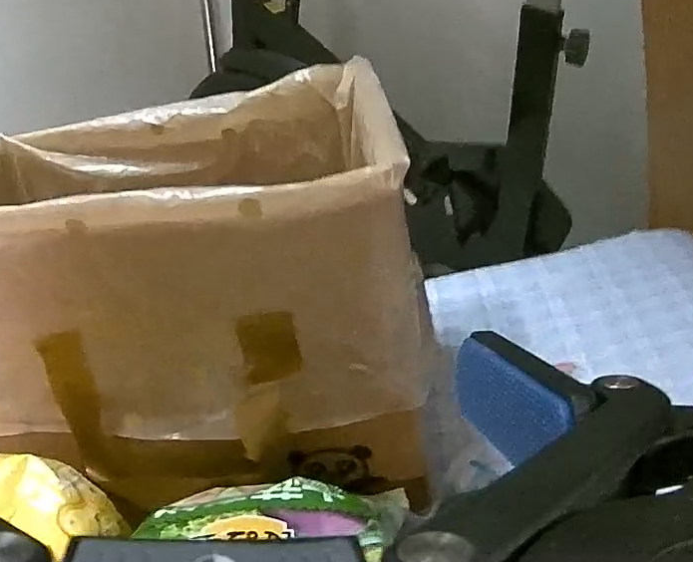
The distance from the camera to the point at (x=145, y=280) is 0.4 meters.
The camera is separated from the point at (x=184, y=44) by 1.7 meters.
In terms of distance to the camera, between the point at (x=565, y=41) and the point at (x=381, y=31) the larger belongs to the point at (x=381, y=31).
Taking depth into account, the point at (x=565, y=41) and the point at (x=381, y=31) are 0.6 meters apart.
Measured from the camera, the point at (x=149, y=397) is 0.4 meters away.
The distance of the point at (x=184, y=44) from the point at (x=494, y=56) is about 0.7 meters.
